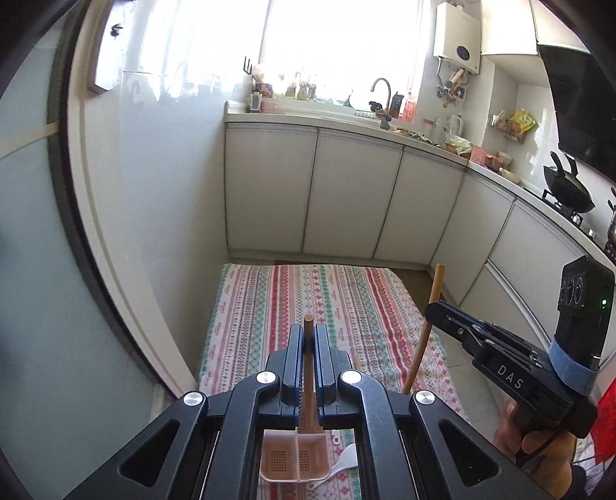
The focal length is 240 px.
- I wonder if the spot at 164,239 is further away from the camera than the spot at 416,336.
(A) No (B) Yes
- A
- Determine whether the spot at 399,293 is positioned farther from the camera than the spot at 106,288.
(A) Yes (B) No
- A
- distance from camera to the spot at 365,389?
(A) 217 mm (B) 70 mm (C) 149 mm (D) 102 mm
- B
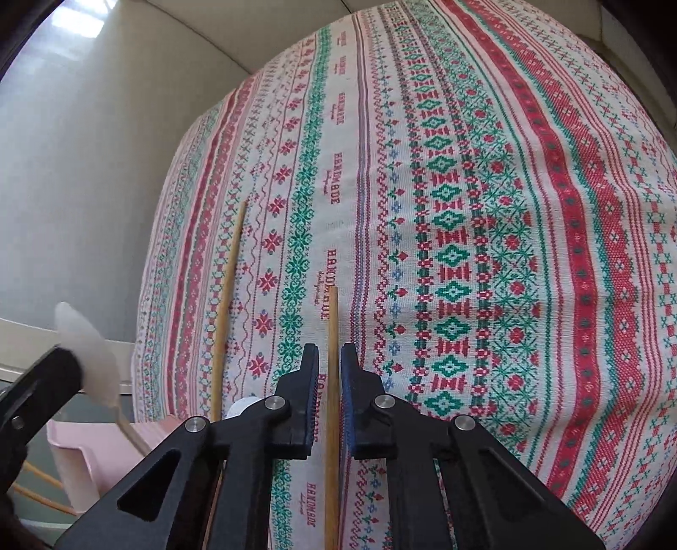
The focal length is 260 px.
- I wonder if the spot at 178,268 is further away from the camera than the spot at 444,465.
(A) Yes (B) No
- A
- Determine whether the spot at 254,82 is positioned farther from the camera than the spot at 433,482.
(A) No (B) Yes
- B
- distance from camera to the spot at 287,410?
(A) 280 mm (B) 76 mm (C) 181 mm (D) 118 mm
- B
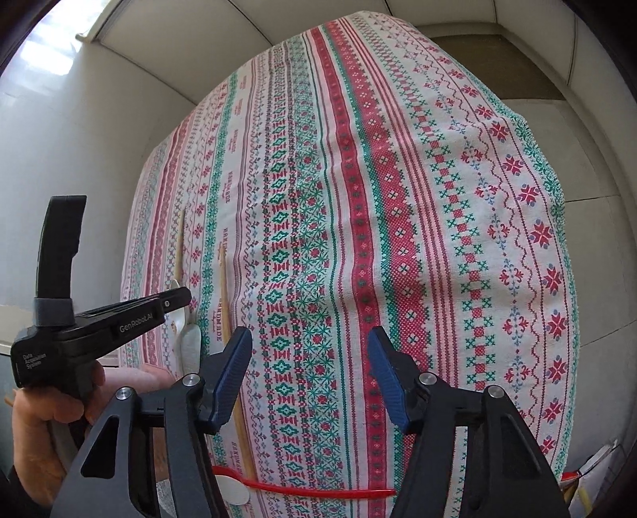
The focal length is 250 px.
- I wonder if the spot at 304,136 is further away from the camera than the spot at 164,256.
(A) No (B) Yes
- A
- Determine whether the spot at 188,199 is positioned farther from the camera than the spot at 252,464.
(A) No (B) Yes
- B
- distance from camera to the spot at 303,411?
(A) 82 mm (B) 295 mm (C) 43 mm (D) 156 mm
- D
